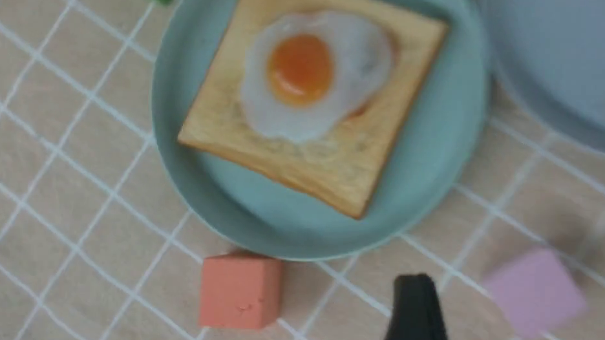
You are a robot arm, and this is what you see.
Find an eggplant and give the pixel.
I don't see any eggplant in this image.
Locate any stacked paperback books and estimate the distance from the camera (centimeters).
I can't see the stacked paperback books here.
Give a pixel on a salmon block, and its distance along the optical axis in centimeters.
240,292, 30.9 centimeters
